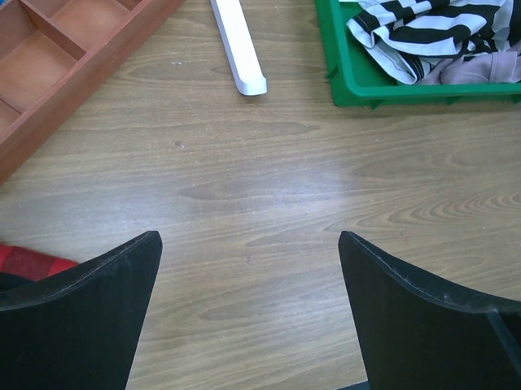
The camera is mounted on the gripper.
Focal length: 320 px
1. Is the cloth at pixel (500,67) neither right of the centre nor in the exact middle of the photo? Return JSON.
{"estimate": "no"}
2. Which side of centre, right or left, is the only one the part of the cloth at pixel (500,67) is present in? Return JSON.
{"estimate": "right"}
